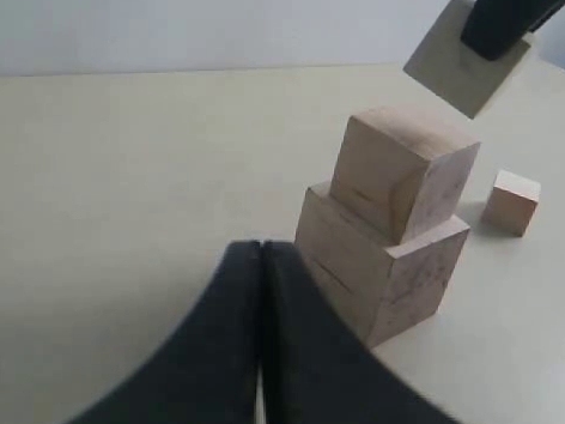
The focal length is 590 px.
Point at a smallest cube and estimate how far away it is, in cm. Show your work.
Position in the image: (515, 195)
Edges: (502, 228), (521, 178)
Apparent size = √((521 − 502)² + (228 − 178)²) = 53 px
Physical size ≈ 5.0 cm
Distance = focal length × physical size ÷ apparent size = 590 × 5.0 ÷ 53 = 55.7 cm
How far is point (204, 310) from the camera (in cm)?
8.8
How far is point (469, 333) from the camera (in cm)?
41.2
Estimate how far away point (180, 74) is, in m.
0.76
